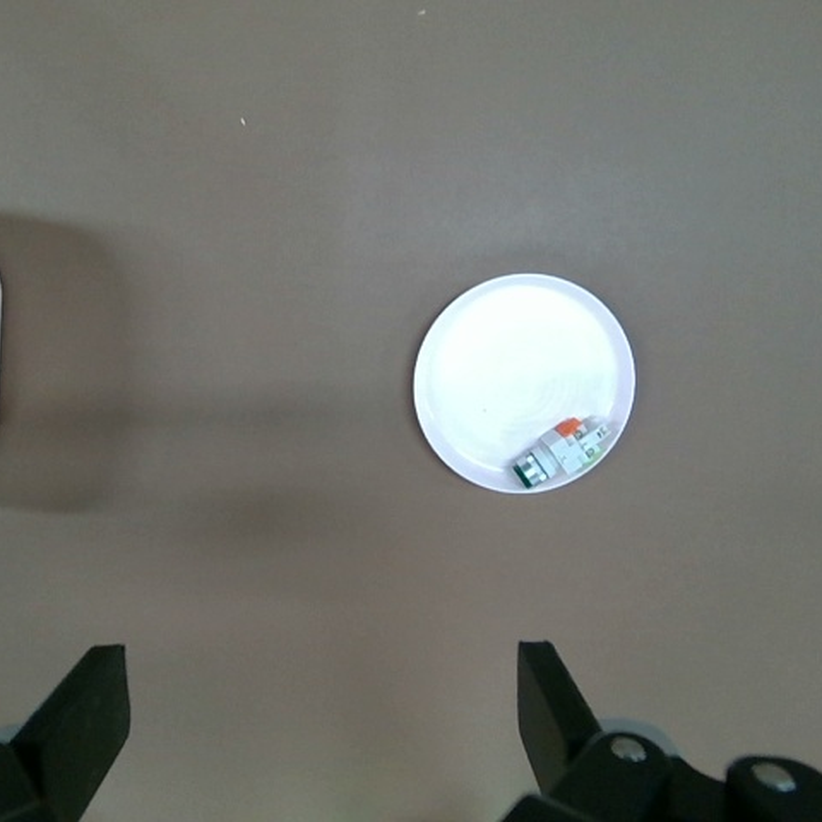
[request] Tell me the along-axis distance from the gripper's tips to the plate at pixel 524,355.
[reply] roughly 42 centimetres
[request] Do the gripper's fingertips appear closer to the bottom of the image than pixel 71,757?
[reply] no
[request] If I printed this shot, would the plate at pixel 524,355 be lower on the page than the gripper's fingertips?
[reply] no
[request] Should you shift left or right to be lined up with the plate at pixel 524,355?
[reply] right
